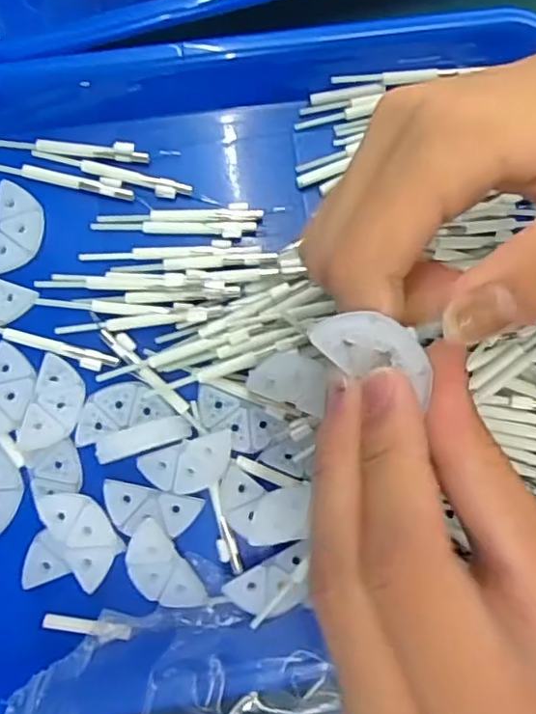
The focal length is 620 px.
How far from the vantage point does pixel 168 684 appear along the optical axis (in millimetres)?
226

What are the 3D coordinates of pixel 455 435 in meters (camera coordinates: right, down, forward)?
(0.048, 0.020, 0.161)

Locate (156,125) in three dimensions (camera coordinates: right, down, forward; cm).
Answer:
(-4.9, -10.2, 26.9)

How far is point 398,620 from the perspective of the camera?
0.137 m

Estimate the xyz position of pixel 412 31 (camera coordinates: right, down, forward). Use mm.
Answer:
(61, -137, 253)

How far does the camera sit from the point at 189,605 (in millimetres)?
249

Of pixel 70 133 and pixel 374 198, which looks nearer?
pixel 374 198

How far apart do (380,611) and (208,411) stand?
0.434 ft

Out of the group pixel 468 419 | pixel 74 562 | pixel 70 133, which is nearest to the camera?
pixel 468 419

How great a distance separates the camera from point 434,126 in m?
0.158

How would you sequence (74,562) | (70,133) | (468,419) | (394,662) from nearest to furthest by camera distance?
(394,662)
(468,419)
(74,562)
(70,133)

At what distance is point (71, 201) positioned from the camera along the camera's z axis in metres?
0.264

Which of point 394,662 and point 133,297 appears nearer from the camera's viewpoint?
point 394,662

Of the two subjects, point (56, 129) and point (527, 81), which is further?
point (56, 129)

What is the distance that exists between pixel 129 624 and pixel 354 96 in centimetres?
23.8

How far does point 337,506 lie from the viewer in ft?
0.495

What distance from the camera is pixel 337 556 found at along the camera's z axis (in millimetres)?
146

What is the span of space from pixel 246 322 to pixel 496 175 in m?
0.121

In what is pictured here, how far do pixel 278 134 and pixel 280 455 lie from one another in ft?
0.459

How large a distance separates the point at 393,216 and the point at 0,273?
171mm

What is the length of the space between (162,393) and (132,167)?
0.099 meters

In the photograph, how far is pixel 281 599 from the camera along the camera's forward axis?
9.52 inches

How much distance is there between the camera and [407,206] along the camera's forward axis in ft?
0.526
